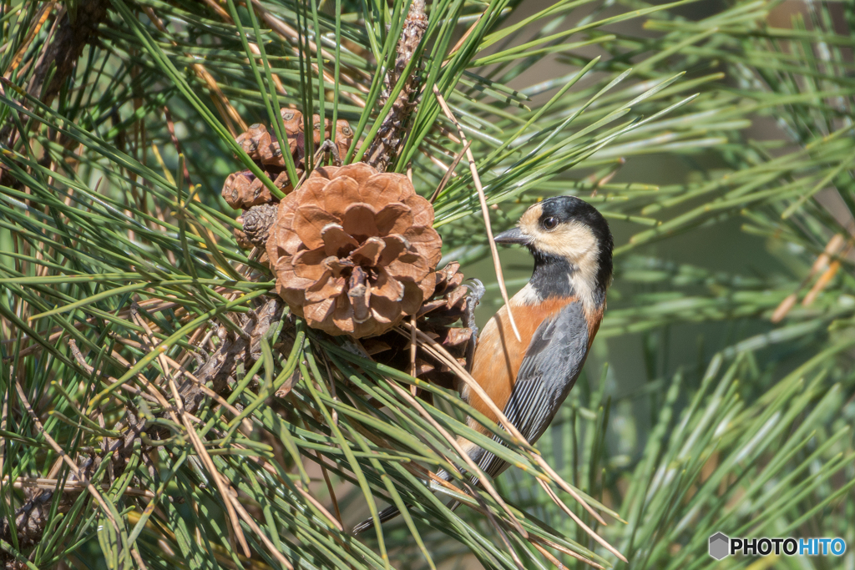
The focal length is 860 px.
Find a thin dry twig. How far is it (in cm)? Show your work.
Position in the image: (485, 209)
Endpoints: (433, 85), (521, 340)
Size in pixels = √((521 - 433)² + (340 - 85)²) = 270 px
True size ≈ 8.4 cm
Depth = focal length · true size / size in pixels = 860 · 8.4 / 270 = 26.8 cm
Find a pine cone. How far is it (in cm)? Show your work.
Position in the image: (354, 250)
Endpoints: (318, 168), (388, 329)
Size in pixels = √((388 - 318)² + (329 - 168)²) = 176 px
True size ≈ 5.4 cm
Depth = focal length · true size / size in pixels = 860 · 5.4 / 176 = 26.4 cm
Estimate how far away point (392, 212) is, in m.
0.268
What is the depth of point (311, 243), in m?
0.265
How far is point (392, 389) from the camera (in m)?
0.277
